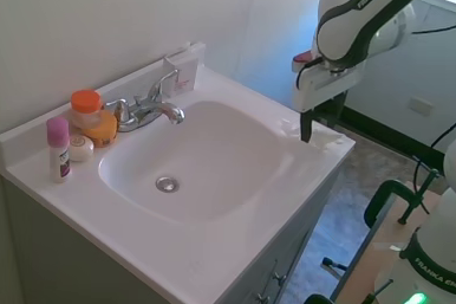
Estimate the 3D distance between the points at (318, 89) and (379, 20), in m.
0.233
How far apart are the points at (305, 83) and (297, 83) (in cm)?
1.5
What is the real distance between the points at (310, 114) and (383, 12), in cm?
29.6
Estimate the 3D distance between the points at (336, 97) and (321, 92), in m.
0.097
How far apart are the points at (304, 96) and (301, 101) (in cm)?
1.1
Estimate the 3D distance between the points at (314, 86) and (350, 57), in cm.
16.1
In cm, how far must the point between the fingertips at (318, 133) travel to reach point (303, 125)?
6.5
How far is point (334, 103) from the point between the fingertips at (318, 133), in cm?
7.3
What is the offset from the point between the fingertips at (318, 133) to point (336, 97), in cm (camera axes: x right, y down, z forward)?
3.1, -7.4, -2.8
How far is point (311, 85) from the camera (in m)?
0.897
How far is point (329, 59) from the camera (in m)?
0.781
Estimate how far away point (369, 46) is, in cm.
74.2
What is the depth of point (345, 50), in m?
0.748
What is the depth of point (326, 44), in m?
0.766
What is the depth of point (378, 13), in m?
0.690
